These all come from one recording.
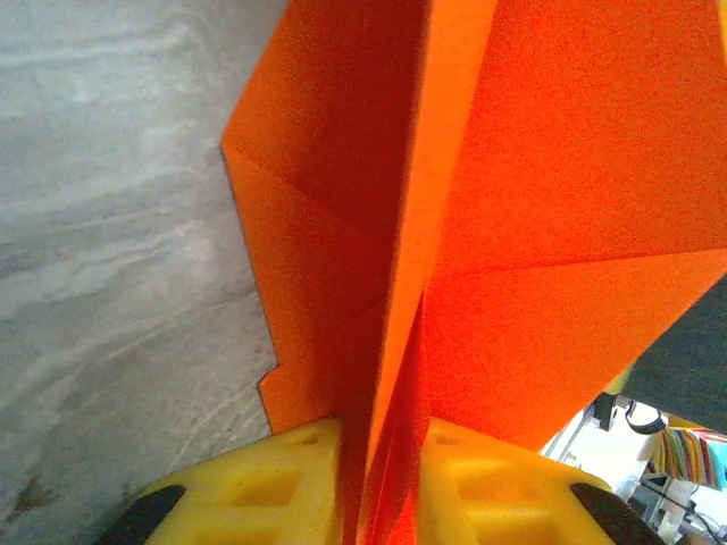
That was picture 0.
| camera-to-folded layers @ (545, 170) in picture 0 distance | 7 cm. |
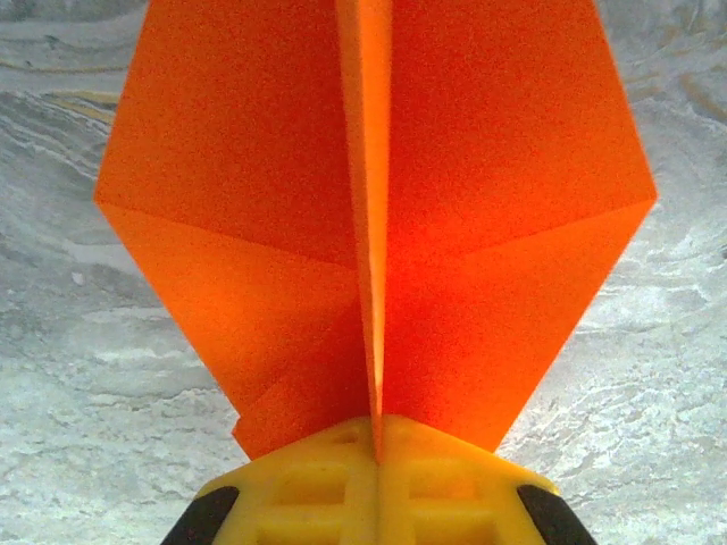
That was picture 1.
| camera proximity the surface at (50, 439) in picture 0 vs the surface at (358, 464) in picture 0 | The surface at (50, 439) in picture 0. |
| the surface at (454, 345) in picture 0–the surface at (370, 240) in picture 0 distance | 3 cm. |
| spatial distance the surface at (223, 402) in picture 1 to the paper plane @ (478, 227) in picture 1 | 8 cm. |
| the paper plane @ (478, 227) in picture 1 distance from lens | 7 cm. |
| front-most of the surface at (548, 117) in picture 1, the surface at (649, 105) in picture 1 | The surface at (548, 117) in picture 1. |
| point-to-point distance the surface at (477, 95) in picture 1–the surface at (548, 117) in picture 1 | 1 cm. |
